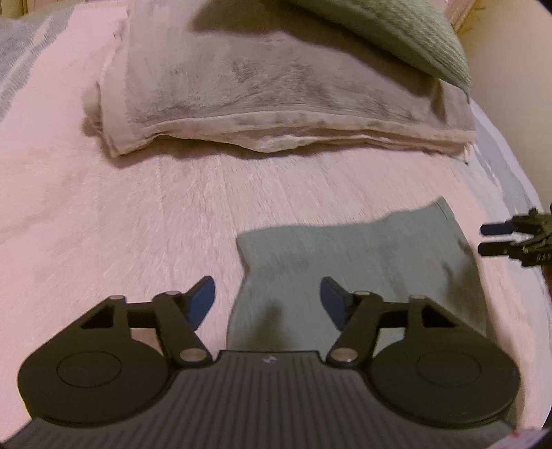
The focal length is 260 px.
(1) Is pixel x=414, y=179 more distant from the camera than 26 cm?
(1) No
(2) Yes
Solution: 2
(2) Is pixel x=459, y=124 more distant from the camera than 20 cm?
(1) Yes
(2) No
Solution: 1
(3) Is pixel x=391, y=228 more distant from the camera than 40 cm?
(1) Yes
(2) No
Solution: 2
(4) Is pixel x=483, y=304 more distant from the camera than 70 cm?
(1) No
(2) Yes
Solution: 1
(5) Is pixel x=277, y=176 more distant from the camera than 10 cm?
(1) No
(2) Yes
Solution: 2
(6) Is pixel x=420, y=285 more distant from the camera than 56 cm?
(1) No
(2) Yes
Solution: 1
(7) Estimate the camera's range to pixel x=390, y=43.
(1) 27 cm
(2) 80 cm
(3) 46 cm
Solution: 1
(8) Find the real distance, not the image one, between pixel x=483, y=304 and pixel x=420, y=285.
(1) 27 cm
(2) 17 cm
Solution: 2
